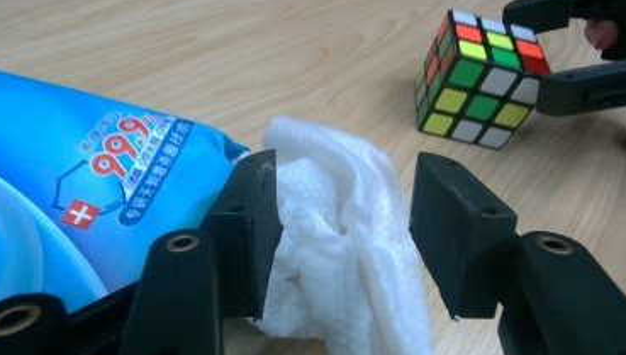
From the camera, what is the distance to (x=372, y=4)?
0.34 meters

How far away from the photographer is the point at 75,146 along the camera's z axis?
3.97 inches

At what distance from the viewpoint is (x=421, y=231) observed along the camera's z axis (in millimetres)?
96

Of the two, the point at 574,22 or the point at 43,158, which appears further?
the point at 574,22

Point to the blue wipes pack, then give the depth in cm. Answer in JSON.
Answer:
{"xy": [63, 170], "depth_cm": 9.7}

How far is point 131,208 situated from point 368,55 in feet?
0.75

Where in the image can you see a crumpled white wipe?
(338, 221)

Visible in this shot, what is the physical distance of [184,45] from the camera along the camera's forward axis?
25.0 centimetres

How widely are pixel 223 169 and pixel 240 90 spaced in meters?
0.13

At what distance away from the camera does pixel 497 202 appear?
0.08m

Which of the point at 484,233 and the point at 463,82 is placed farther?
the point at 463,82

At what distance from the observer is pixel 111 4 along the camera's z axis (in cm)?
26.6

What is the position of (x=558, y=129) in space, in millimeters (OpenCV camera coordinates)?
(176, -34, 261)

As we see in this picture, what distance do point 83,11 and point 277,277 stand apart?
0.26 metres

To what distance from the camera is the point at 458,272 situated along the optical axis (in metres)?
0.08

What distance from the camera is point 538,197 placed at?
0.21 m

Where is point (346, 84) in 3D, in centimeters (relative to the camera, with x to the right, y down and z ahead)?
(2.3, -6.4, 25.2)

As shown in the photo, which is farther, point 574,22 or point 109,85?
point 574,22

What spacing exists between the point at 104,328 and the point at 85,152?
5.7cm
